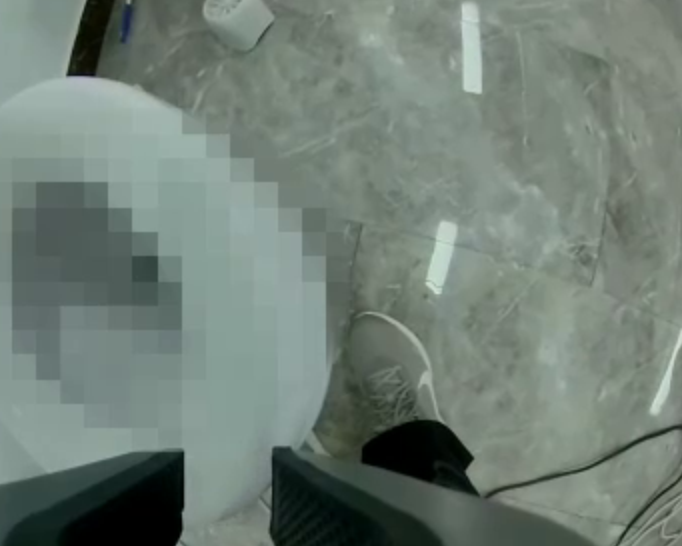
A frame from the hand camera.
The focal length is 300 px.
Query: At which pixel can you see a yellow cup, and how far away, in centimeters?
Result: No yellow cup in view, so I can't say.
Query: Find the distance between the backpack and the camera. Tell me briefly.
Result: I can't tell, because I don't see any backpack.
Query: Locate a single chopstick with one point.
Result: I don't see a single chopstick.
